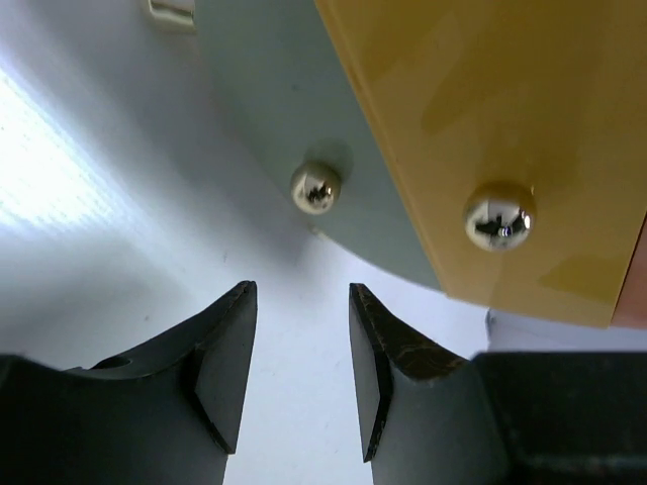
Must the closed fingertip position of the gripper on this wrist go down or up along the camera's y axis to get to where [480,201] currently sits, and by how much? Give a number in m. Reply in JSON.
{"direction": "up", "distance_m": 0.032}

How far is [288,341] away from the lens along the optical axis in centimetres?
28.0

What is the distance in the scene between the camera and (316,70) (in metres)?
0.13

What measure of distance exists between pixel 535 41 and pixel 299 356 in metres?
0.25

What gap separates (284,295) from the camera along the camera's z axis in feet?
0.88

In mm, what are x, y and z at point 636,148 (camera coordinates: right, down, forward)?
(84, -26, 103)

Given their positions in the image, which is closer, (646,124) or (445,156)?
(646,124)

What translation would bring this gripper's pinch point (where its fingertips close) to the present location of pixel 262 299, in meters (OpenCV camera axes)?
(-0.029, 0.017, 0.102)

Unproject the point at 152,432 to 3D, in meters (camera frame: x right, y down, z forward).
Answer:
(-0.025, 0.029, 0.061)

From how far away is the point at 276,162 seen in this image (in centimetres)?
18.4

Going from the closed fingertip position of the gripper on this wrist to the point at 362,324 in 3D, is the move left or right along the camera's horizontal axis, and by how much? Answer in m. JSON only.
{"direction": "right", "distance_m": 0.017}

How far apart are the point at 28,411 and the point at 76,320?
14.2 cm

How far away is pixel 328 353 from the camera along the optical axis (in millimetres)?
326

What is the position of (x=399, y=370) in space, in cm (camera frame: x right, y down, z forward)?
(1.4, 2.1, 6.8)

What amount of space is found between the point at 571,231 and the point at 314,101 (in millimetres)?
101

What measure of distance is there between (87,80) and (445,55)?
132mm

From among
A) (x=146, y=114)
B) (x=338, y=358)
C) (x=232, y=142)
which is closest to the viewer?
(x=146, y=114)

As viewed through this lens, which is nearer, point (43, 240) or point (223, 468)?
point (223, 468)

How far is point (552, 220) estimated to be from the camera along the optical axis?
0.14m

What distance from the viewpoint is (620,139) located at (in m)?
0.10

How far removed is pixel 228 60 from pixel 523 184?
0.11 m

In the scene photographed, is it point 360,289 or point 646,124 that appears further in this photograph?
point 360,289

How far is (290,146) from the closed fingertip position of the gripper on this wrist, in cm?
6.3

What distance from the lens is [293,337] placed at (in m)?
0.28

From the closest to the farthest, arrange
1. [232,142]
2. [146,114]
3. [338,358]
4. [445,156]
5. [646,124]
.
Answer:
[646,124]
[445,156]
[146,114]
[232,142]
[338,358]

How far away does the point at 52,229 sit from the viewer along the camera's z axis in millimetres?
149

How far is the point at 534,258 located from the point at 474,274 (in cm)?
3.5
